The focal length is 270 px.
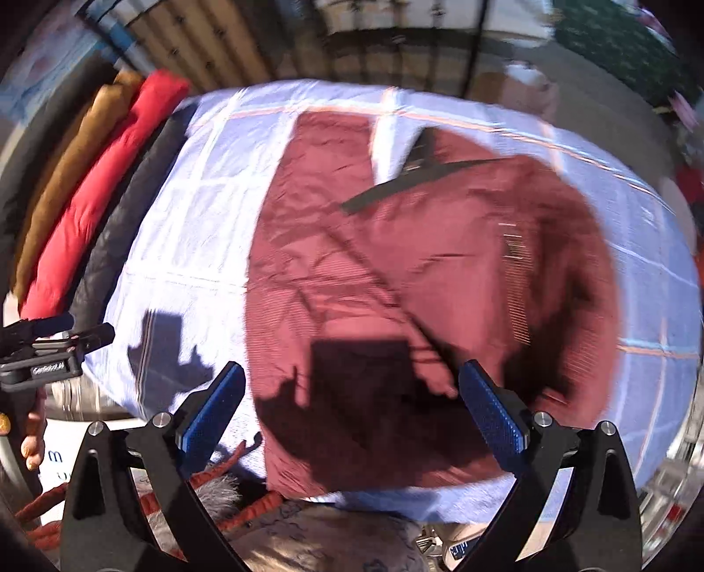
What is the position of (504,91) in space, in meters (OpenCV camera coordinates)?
(0.567, -0.715, 0.669)

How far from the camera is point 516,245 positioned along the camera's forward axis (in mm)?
206

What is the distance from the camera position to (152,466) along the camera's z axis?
47 millimetres

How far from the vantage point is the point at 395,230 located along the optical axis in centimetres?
24.2

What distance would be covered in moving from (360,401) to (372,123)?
40.2cm

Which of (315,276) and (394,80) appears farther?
(394,80)

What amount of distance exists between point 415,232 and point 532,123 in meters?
0.39

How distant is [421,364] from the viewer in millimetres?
247

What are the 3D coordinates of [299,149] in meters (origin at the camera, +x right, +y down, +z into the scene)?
(-0.075, -0.205, 0.362)

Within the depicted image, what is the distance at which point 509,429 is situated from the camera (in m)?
0.07

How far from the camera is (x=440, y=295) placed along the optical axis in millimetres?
224

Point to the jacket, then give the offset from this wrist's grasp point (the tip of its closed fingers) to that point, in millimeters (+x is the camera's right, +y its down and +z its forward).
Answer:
(418,263), offset (59, -57, 105)

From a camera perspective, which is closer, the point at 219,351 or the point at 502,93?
the point at 219,351

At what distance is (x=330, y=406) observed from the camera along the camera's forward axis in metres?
0.23

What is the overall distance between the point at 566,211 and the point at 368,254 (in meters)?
0.19

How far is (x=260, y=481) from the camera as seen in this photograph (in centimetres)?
29.6

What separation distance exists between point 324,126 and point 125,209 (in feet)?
1.32
